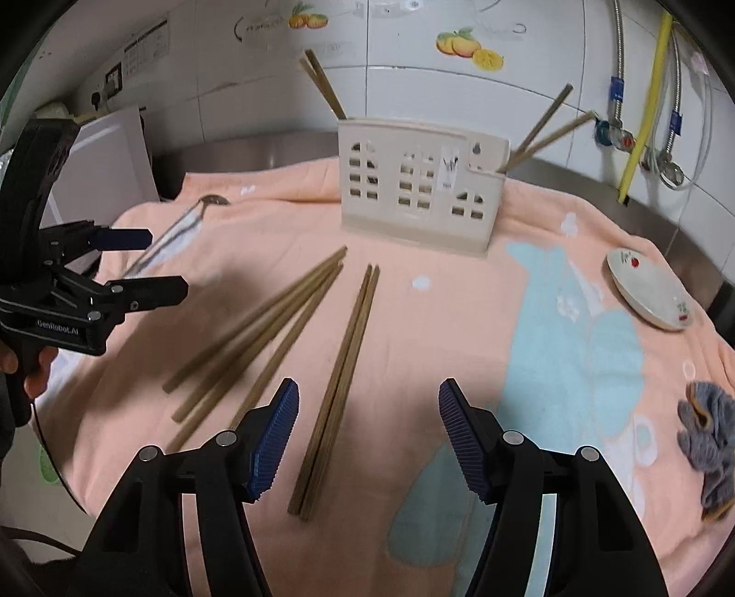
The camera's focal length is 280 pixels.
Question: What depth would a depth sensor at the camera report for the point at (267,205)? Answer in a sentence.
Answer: The distance between the lens and the point at (267,205) is 15.6 inches.

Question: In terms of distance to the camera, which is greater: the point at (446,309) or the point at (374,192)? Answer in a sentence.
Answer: Comparing how far the point at (446,309) and the point at (374,192) are from the camera, the farther is the point at (374,192).

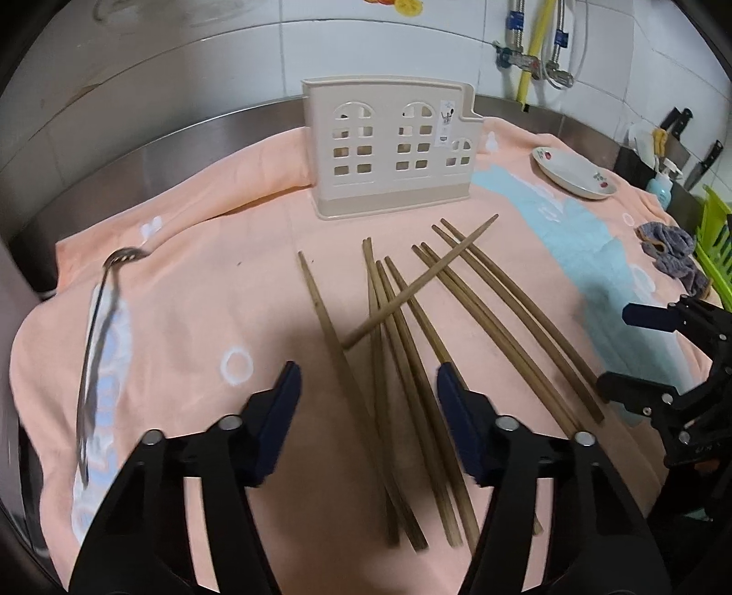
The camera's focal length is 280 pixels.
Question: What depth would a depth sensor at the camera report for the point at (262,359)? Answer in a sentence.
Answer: The distance between the lens and the point at (262,359) is 6.9 inches.

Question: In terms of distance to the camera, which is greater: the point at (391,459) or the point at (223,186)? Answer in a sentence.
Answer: Comparing how far the point at (391,459) and the point at (223,186) are from the camera, the farther is the point at (223,186).

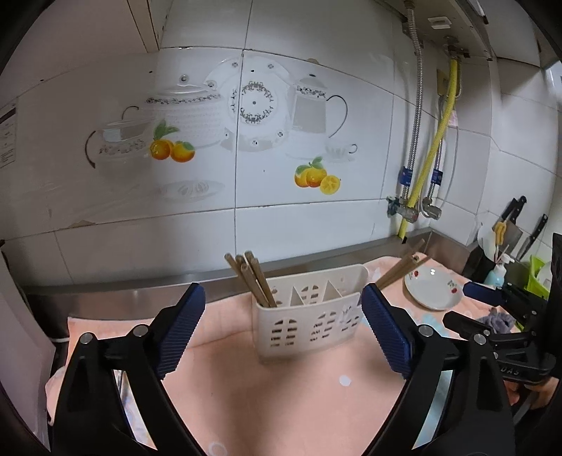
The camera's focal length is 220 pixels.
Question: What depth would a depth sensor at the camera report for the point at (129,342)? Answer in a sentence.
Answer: The distance between the lens and the point at (129,342) is 2.4 inches.

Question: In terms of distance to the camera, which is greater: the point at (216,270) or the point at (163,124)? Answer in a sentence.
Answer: Comparing how far the point at (216,270) and the point at (163,124) are from the camera, the farther is the point at (216,270).

